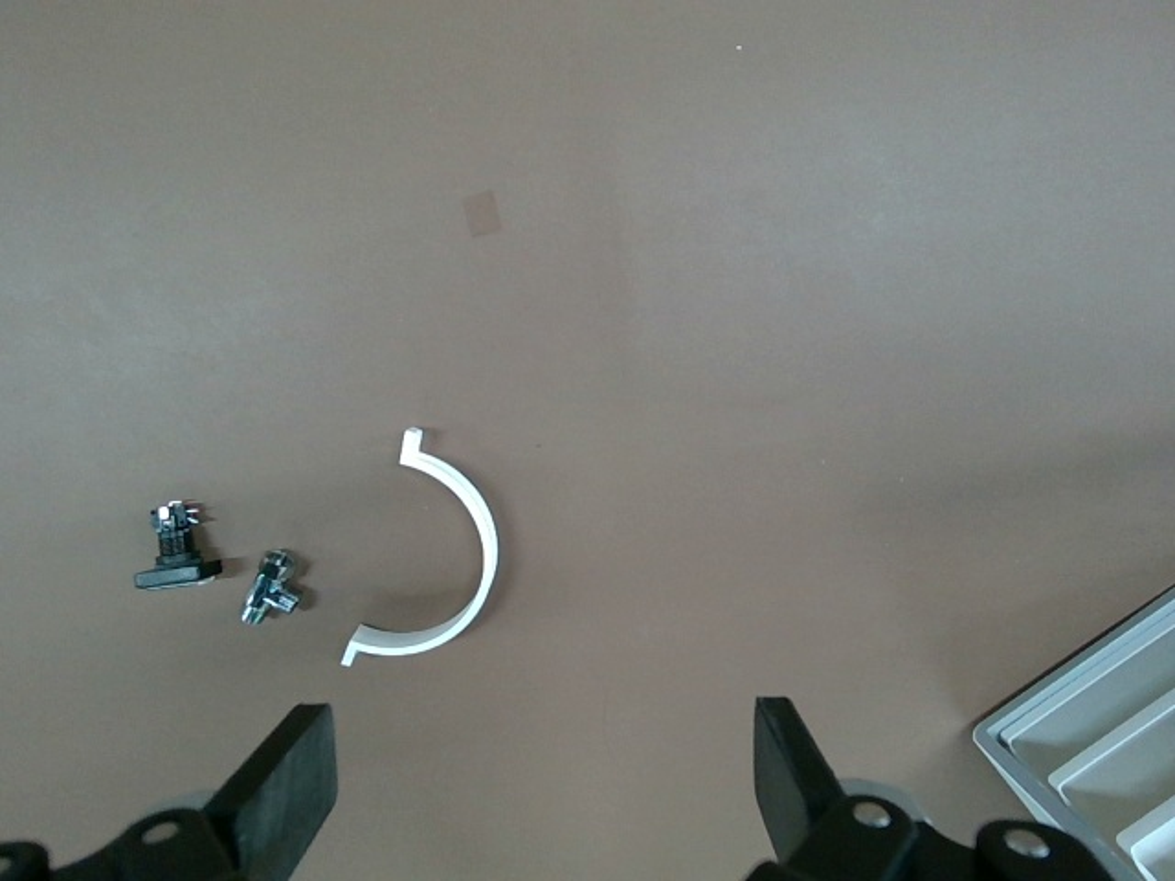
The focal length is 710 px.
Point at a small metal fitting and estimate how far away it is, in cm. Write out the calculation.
Position in the image: (267, 595)
Edges: (254, 582), (298, 600)
Size in the image = √((298 - 254)² + (600 - 582)²) = 48 px
Physical size ≈ 3.6 cm
Depth = focal length × physical size / size in the image = 710 × 3.6 / 48 = 53.2 cm
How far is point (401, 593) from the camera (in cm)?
56.0
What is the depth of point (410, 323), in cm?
52.7
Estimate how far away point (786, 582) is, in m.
0.56
